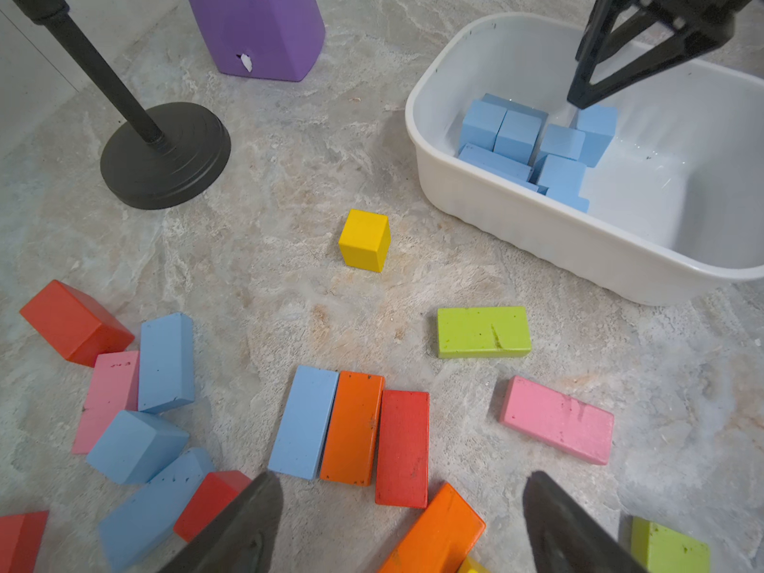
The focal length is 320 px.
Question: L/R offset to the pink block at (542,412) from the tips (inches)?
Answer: right: 3

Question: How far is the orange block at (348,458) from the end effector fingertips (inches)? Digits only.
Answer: 4

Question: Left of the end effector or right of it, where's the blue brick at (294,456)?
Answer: left

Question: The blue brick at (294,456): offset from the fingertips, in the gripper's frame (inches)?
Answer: left: 2; down: 3; forward: 3

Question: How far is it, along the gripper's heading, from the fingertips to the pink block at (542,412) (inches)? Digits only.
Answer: 3

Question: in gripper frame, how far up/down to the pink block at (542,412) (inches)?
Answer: down: 2

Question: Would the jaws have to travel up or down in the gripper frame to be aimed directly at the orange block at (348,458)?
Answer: down

